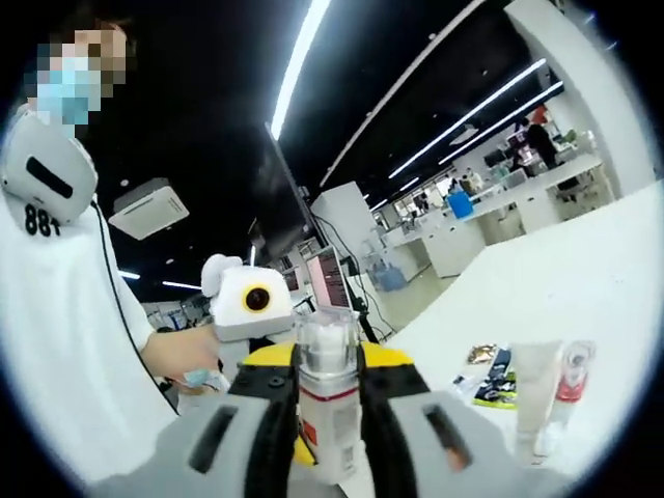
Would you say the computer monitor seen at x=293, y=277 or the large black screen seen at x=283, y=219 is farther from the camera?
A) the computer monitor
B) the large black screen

A)

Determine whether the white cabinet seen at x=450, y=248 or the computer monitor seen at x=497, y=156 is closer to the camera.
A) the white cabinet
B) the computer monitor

A)

